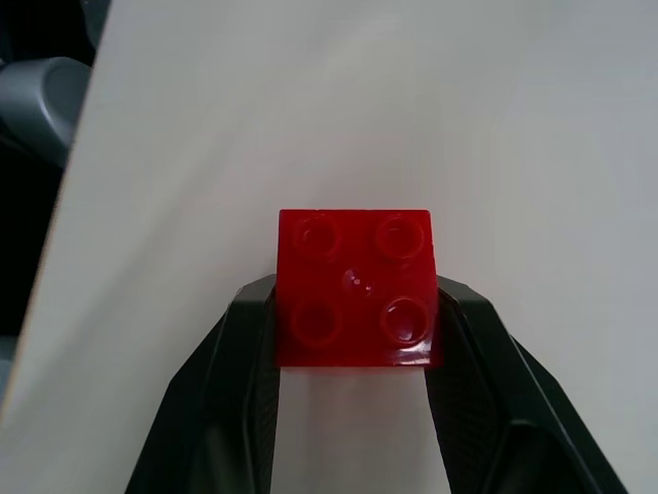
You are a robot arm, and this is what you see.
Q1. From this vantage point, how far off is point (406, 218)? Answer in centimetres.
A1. 8.1 cm.

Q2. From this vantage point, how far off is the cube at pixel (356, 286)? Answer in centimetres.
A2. 7.8 cm.

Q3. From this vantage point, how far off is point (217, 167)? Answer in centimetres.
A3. 14.5 cm.

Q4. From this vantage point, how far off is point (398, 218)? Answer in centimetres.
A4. 8.1 cm.

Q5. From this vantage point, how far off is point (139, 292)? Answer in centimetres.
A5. 12.5 cm.

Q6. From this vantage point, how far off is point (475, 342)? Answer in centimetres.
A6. 6.6 cm.

